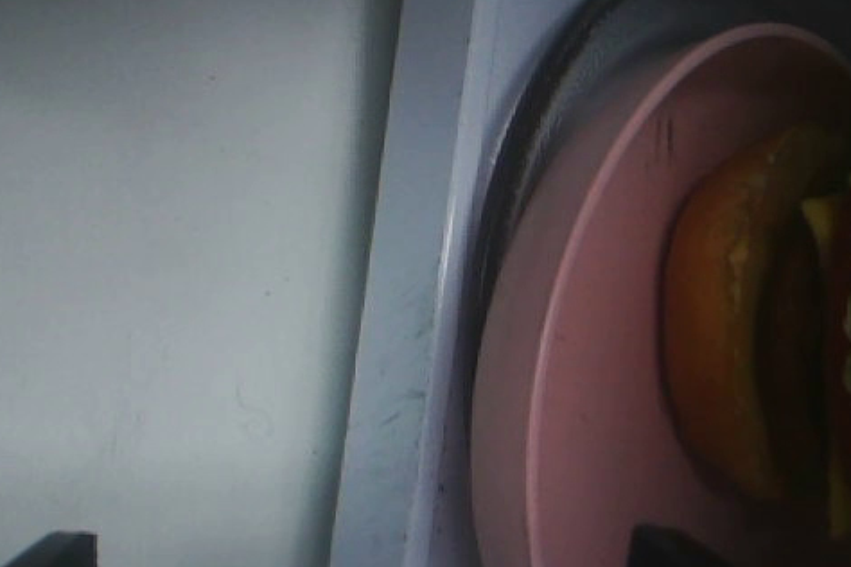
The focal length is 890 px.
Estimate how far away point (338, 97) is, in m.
0.242
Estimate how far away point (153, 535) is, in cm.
21.0
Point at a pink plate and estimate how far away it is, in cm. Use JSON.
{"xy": [582, 460], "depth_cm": 24.1}
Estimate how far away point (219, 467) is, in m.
0.221
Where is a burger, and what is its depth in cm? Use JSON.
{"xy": [801, 252], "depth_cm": 24.0}
